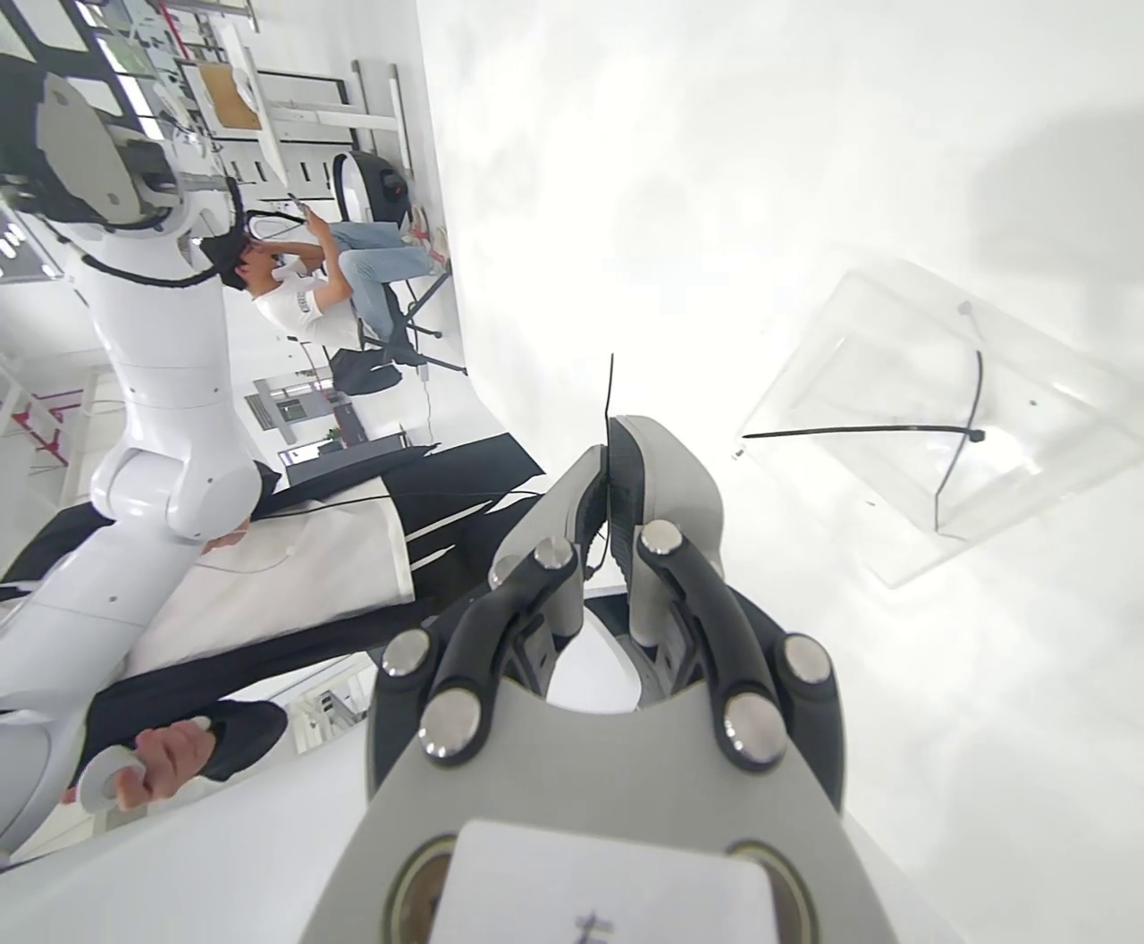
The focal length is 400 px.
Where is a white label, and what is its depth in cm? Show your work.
Position in the image: (518, 883)
Opposite edges: (446, 882), (768, 882)
Size in pixels = 768 - 446 = 322 px
Physical size ≈ 3.7 cm
Distance from the camera = focal length · physical size / size in pixels = 400 · 3.7 / 322 = 4.6 cm
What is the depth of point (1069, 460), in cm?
13.6
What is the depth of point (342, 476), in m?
0.741
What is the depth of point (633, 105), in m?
0.230
